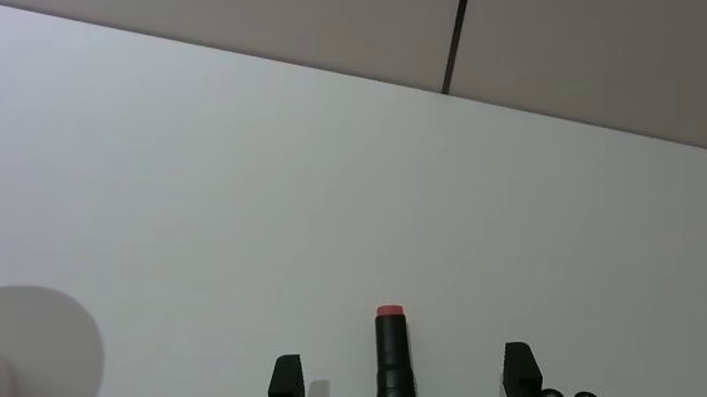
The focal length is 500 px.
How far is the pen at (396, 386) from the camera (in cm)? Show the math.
True span ≈ 1.5 cm
Edges: (377, 388), (414, 385)
Span in pixels = √((414 − 377)² + (388 − 385)²) = 37 px
Depth = focal length × true span ÷ span in pixels = 500 × 1.5 ÷ 37 = 20.3 cm
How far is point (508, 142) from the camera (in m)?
0.31
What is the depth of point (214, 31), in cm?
33.2
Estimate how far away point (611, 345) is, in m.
0.24
